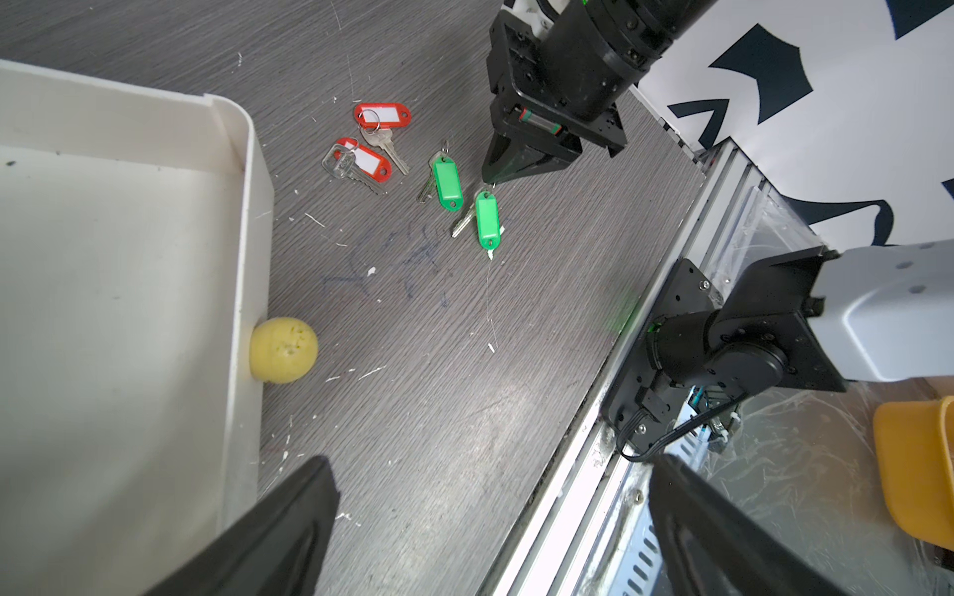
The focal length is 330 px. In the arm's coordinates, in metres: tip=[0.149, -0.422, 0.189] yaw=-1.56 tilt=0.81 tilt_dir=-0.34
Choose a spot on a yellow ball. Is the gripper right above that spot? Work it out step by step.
Yellow ball: at (283, 346)
Spot straight below the gripper: (407, 422)
Error right in the image ≈ -0.071 m
Error up in the image ≈ 0.039 m
Image right, in the arm's axes = (cos(yaw), sin(yaw)) = (cos(-1.56), sin(-1.56)) = (0.011, -1.000)
Image up, in the arm's axes = (-sin(yaw), cos(yaw)) = (1.000, 0.011)
Move = error right × image right + error up × image up = -0.071 × (0.011, -1.000) + 0.039 × (1.000, 0.011) = (0.038, 0.071) m
Target = tip + move = (0.149, -0.422) + (0.038, 0.071) = (0.187, -0.351) m
Distance to move = √(0.038² + 0.071²) = 0.081 m
Lined up (within 0.02 m)? 0.081 ≥ 0.02, so no
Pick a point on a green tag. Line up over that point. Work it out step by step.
Green tag: at (485, 201)
Spot straight below the gripper: (407, 422)
Error right in the image ≈ 0.056 m
Error up in the image ≈ 0.176 m
Image right, in the arm's axes = (cos(yaw), sin(yaw)) = (cos(-1.56), sin(-1.56)) = (0.011, -1.000)
Image up, in the arm's axes = (-sin(yaw), cos(yaw)) = (1.000, 0.011)
Move = error right × image right + error up × image up = 0.056 × (0.011, -1.000) + 0.176 × (1.000, 0.011) = (0.177, -0.054) m
Target = tip + move = (0.149, -0.422) + (0.177, -0.054) = (0.326, -0.476) m
Distance to move = √(0.177² + (-0.054)²) = 0.185 m
Lined up before the move (within 0.02 m)? 0.185 ≥ 0.02, so no
